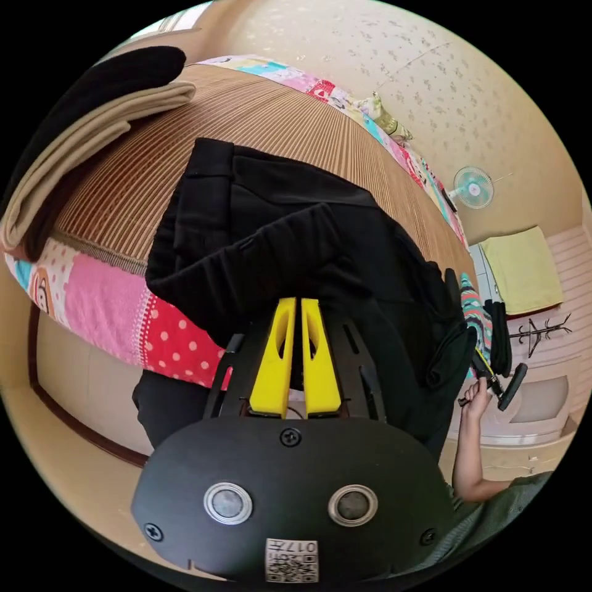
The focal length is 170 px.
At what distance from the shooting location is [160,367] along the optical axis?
14.9 cm

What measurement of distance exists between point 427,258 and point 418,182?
67.1 cm

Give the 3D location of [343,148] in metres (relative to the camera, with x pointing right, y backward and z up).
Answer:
(0.134, -0.387, 0.456)

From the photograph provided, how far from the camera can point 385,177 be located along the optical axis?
1.591 feet

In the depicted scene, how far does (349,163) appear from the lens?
1.257ft

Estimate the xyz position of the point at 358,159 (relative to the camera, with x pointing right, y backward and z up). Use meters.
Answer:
(0.190, -0.416, 0.448)

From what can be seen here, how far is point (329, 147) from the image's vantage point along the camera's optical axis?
1.172ft

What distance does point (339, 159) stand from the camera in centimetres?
36.5

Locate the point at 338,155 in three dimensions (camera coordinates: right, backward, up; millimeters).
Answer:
(110, -368, 403)

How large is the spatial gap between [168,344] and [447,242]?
3.907 feet

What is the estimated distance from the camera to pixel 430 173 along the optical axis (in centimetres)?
109.5

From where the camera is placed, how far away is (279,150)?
282 mm

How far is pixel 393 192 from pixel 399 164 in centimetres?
45.6

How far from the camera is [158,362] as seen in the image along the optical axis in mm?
147

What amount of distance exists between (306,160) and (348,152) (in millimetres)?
210

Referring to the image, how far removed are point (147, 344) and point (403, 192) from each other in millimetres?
868

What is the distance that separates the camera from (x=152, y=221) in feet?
0.56

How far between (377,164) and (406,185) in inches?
9.22
